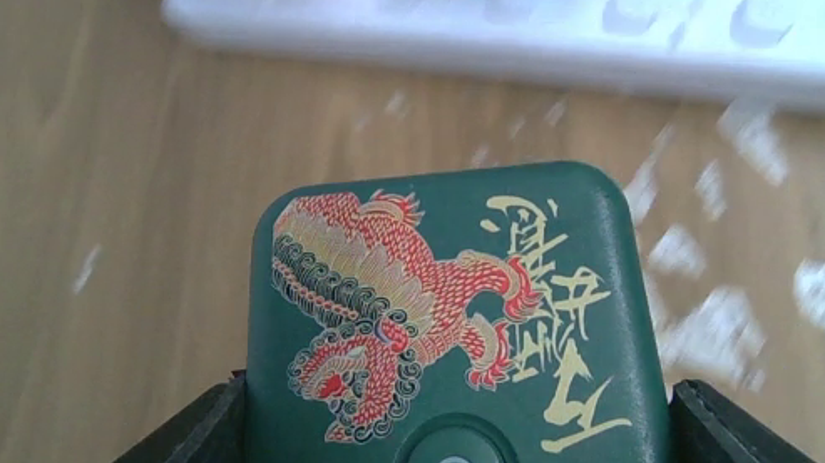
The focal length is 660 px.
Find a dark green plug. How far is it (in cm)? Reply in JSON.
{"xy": [459, 368], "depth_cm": 8.3}
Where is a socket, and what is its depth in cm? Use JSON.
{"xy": [763, 32], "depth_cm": 21.2}
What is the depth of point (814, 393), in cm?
20.9
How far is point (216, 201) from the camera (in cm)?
27.2
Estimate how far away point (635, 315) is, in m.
0.086
